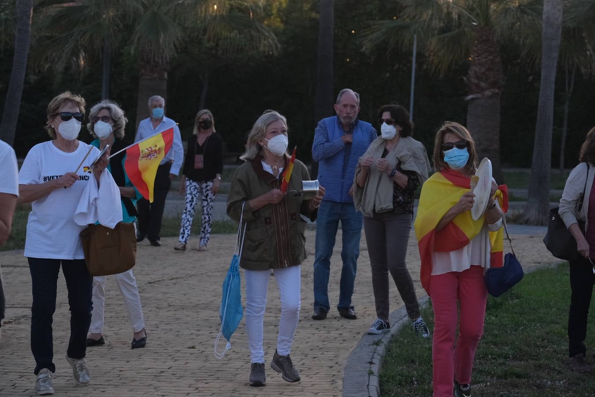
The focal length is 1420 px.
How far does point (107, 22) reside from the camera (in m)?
30.1

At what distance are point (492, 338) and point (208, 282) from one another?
17.5ft

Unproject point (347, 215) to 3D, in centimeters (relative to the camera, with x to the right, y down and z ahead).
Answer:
(44, 15, 1243)

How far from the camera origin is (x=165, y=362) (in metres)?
10.1

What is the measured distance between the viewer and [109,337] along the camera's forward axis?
1142cm

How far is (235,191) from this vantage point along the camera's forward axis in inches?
362

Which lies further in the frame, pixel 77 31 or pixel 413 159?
pixel 77 31

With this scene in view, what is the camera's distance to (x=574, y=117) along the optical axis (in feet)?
186

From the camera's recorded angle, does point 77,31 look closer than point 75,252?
No

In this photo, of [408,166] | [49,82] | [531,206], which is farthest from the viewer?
[49,82]

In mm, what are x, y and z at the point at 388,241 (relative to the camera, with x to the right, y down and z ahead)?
(734, 348, 11371)

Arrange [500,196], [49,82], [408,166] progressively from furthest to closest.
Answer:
[49,82]
[408,166]
[500,196]

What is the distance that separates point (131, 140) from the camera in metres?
55.8

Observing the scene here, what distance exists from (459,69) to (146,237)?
122ft

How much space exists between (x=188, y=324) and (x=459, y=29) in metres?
22.1

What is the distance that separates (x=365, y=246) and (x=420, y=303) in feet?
24.9

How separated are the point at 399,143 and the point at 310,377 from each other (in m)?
2.63

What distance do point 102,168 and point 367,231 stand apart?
3239 mm

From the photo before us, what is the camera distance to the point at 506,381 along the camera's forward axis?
9355 millimetres

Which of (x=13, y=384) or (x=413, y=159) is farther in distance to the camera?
(x=413, y=159)

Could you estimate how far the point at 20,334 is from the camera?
11418 millimetres

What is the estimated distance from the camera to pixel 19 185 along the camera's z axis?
329 inches

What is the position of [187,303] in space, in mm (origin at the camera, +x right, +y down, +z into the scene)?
(-1084, 1036, 13975)
